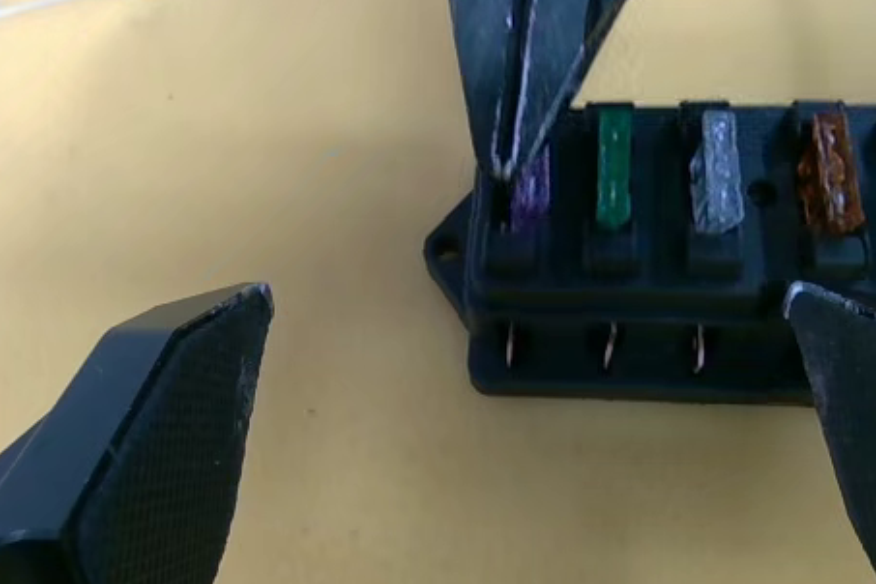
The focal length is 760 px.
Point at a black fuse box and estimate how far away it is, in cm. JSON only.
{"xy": [662, 312], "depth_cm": 11.4}
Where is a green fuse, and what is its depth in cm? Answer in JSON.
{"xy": [615, 132], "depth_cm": 11.5}
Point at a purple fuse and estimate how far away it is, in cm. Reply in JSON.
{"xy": [532, 192], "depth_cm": 11.5}
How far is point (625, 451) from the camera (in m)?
0.13
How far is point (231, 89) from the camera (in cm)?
16.9
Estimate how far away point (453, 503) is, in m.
0.12
